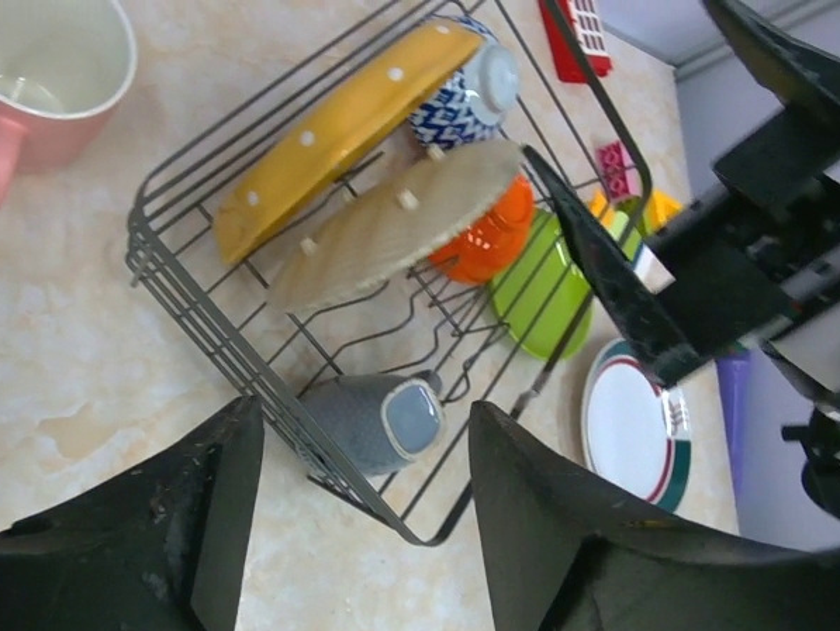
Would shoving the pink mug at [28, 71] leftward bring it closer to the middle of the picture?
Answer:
no
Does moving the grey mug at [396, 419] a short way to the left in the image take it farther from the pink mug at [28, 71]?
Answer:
no
